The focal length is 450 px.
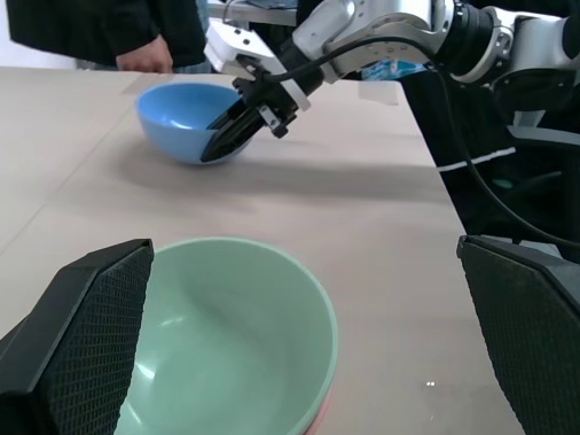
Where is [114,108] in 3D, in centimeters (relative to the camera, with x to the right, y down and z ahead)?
(-24.6, -15.3, 61.8)

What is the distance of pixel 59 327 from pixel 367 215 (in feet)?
1.221

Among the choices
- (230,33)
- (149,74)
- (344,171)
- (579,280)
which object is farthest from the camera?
(149,74)

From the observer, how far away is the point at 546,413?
0.242ft

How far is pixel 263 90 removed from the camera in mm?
390

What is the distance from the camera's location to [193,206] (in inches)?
16.54

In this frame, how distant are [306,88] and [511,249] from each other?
34.5 cm

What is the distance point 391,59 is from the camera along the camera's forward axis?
1.321 feet

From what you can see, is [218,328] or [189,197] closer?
[218,328]

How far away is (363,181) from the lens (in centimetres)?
46.6

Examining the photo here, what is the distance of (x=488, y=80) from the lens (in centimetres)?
41.5

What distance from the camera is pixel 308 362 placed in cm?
23.5

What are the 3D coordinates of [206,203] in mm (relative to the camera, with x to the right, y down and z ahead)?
(-78, -13, 423)

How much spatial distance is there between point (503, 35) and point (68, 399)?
43.1 centimetres

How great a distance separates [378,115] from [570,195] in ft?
1.729

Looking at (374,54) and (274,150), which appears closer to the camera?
(374,54)

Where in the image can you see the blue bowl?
[181, 118]

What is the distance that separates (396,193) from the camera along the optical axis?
1.477 ft
